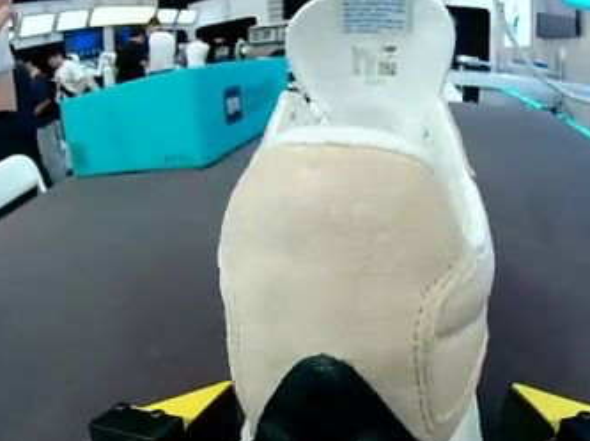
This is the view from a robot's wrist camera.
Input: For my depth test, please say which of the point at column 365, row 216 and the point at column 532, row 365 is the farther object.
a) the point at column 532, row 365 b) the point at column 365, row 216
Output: a)
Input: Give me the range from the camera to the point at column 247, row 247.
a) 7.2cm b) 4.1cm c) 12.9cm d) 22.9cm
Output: a)
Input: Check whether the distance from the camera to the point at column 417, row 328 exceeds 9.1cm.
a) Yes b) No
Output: b)
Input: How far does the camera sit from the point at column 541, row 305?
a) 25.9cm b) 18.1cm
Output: b)
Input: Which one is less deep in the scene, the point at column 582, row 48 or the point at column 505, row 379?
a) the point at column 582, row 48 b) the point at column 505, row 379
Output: b)
